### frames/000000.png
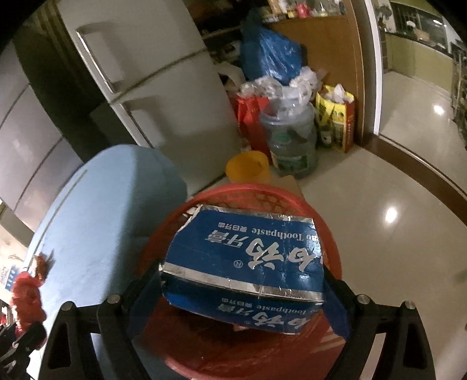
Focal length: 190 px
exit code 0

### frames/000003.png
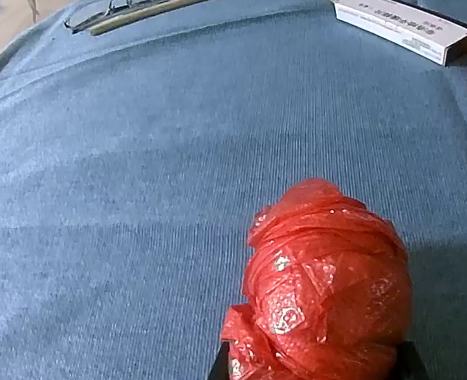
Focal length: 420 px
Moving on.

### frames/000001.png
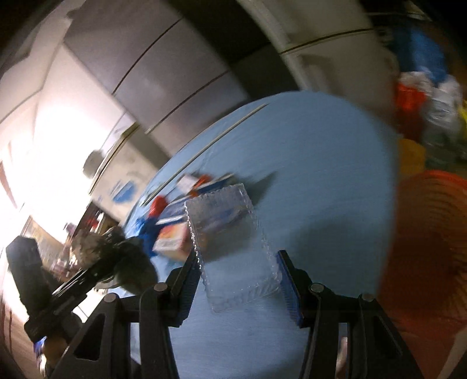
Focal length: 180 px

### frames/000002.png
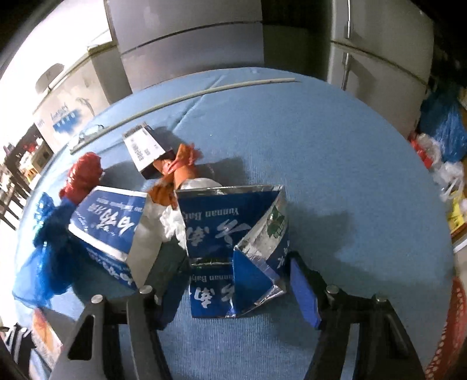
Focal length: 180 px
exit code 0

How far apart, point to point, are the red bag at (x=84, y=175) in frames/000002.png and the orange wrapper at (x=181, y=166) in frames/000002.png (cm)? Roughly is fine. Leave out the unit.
14
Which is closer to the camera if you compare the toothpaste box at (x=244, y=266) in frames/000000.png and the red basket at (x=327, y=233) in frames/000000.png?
toothpaste box
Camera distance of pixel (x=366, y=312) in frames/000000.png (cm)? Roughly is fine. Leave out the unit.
5
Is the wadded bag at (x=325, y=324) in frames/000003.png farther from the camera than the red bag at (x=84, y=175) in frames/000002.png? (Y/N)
N.
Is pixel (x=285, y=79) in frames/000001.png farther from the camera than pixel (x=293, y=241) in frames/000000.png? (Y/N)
Y.
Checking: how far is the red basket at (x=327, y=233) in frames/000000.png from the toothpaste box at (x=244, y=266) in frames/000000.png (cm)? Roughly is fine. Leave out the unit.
12
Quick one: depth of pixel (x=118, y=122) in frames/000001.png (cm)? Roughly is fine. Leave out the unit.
143
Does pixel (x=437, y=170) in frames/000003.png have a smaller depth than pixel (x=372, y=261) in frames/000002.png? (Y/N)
N.
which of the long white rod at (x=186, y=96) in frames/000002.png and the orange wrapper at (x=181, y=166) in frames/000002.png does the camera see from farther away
long white rod
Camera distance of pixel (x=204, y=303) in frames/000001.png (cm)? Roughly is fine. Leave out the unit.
21
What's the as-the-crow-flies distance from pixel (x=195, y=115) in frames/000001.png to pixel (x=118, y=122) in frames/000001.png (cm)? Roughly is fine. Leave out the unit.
129
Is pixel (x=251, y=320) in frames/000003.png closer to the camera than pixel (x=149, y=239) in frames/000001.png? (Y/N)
Y.
